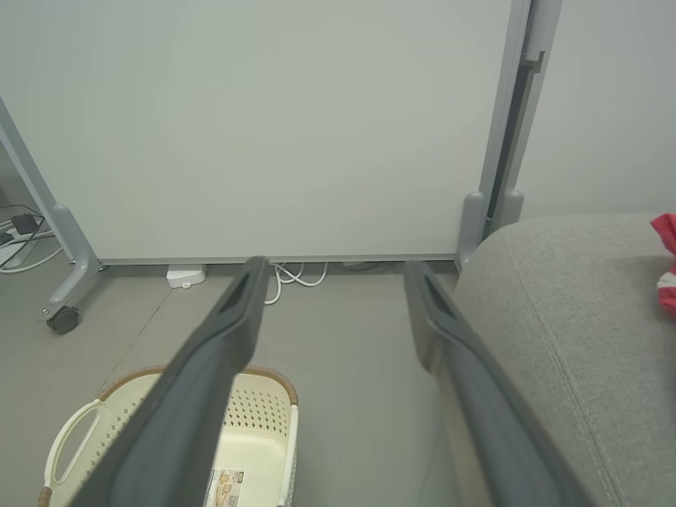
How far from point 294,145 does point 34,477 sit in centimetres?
72.7

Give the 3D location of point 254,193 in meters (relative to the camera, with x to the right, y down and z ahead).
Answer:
(-0.183, -0.129, 0.747)

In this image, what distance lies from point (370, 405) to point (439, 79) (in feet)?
1.926

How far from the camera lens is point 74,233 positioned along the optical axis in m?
0.831

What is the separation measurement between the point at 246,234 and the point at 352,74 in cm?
42.4

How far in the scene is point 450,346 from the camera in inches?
3.04

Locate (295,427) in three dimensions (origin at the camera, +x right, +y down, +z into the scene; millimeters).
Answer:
(-52, 209, 413)

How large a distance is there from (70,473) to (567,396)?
1.853ft

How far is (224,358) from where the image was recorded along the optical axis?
77 millimetres

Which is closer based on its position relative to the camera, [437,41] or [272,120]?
[437,41]

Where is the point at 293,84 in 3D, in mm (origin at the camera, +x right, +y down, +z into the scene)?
(-80, -302, 611)

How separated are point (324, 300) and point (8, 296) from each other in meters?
0.877

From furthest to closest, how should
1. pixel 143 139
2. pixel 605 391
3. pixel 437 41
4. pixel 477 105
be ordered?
pixel 143 139
pixel 477 105
pixel 437 41
pixel 605 391

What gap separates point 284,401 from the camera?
494mm

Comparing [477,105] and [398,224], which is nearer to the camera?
[477,105]

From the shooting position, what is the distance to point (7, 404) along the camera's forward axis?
2.116 ft

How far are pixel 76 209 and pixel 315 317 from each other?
62.0 cm

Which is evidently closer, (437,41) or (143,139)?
(437,41)

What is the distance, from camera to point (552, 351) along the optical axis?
287mm

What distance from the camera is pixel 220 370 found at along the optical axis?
0.244ft

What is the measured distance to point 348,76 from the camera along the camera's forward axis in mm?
597

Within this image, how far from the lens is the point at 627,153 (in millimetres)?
641

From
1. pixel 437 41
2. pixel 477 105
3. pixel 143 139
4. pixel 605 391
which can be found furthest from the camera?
pixel 143 139
